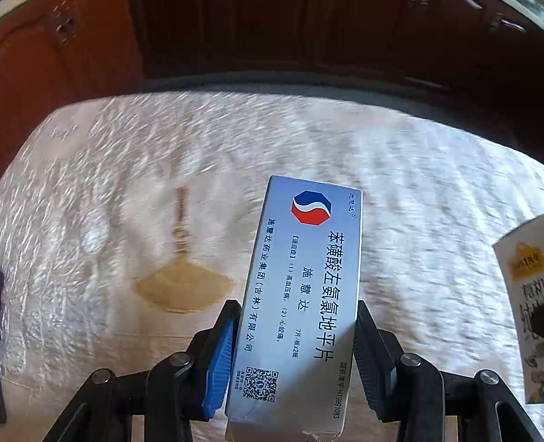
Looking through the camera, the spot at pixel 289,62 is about 44.2 inches away.
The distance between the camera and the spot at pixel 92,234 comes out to 7.9 inches.
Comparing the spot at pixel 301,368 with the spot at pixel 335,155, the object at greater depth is the spot at pixel 335,155.
